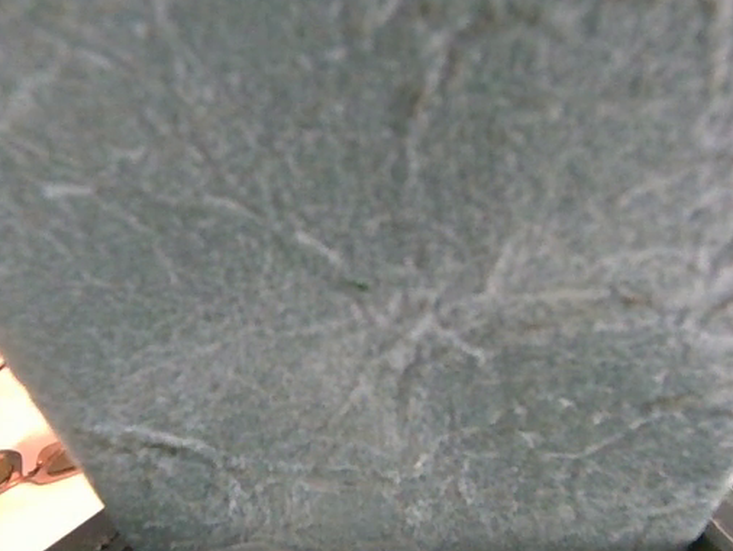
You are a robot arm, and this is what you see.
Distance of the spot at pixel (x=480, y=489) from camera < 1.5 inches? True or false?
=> false
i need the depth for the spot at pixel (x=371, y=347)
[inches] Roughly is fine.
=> 2 inches
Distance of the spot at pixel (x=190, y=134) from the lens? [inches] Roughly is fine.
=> 2 inches
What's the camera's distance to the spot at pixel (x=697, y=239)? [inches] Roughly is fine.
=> 2 inches
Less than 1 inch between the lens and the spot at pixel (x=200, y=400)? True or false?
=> false
